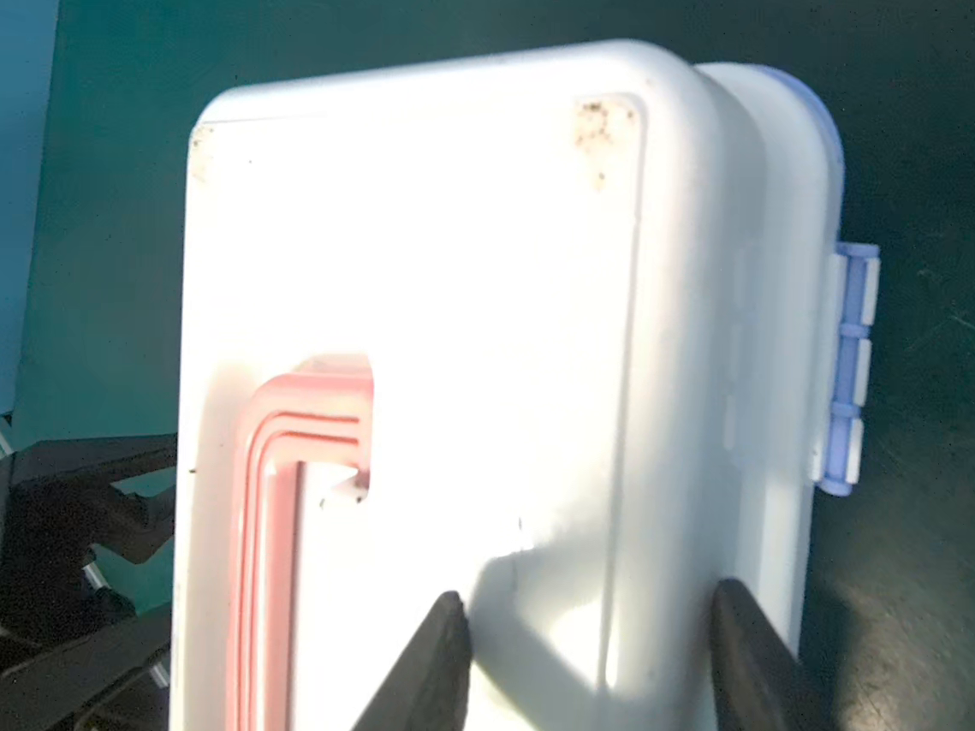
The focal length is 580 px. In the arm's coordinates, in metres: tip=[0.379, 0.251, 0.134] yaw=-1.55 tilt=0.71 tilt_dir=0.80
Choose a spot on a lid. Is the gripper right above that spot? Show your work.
Lid: at (463, 243)
Going straight down, the gripper lands at: (567, 633)
Error right in the image ≈ -0.017 m
Error up in the image ≈ 0.060 m
Image right, in the arm's axes = (cos(yaw), sin(yaw)) = (cos(-1.55), sin(-1.55)) = (0.021, -1.000)
Image up, in the arm's axes = (-sin(yaw), cos(yaw)) = (1.000, 0.021)
Move = error right × image right + error up × image up = -0.017 × (0.021, -1.000) + 0.060 × (1.000, 0.021) = (0.060, 0.018) m
Target = tip + move = (0.379, 0.251) + (0.060, 0.018) = (0.439, 0.269) m
Distance to move = √(0.060² + 0.018²) = 0.063 m
Lined up (within 0.02 m)? 0.063 ≥ 0.02, so no
